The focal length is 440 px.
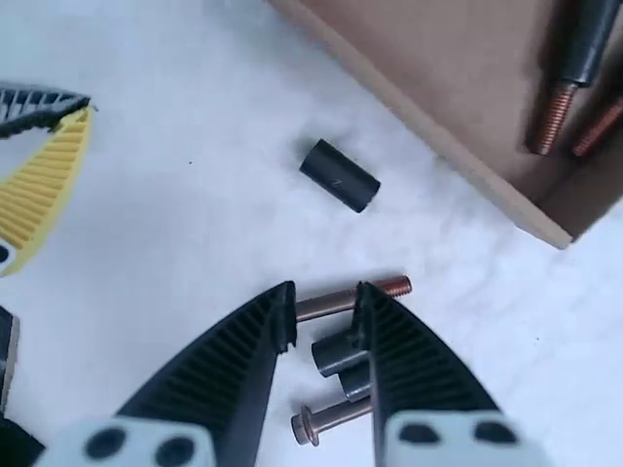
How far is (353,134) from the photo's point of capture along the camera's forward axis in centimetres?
19.9

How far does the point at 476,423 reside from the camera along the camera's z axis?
7.8 cm

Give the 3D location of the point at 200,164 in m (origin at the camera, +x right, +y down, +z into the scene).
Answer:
(-0.056, -0.031, 0.200)

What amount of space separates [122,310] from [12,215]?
0.303 ft

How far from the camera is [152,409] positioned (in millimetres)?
82

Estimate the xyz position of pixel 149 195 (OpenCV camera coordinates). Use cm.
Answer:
(-8.0, -1.8, 20.3)

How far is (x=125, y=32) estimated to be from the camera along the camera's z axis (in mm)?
185

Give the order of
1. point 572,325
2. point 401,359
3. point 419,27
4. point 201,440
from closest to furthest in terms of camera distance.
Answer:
point 201,440 → point 401,359 → point 419,27 → point 572,325

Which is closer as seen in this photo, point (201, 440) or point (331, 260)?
point (201, 440)

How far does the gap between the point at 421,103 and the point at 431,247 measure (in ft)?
0.222

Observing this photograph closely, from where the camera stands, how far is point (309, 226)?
209 mm

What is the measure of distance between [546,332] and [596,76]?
125mm

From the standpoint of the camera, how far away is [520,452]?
0.238 feet

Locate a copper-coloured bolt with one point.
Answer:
(388, 286)

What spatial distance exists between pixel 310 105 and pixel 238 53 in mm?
37

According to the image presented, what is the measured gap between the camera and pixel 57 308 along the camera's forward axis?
0.214m

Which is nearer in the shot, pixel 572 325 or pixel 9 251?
pixel 9 251

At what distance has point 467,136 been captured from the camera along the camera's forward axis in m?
0.200
